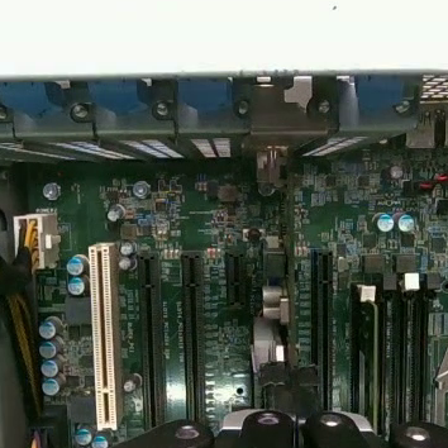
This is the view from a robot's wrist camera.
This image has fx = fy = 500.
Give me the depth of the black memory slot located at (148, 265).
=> 22.8 centimeters
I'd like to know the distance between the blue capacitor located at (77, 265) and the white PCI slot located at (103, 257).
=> 1.6 centimeters
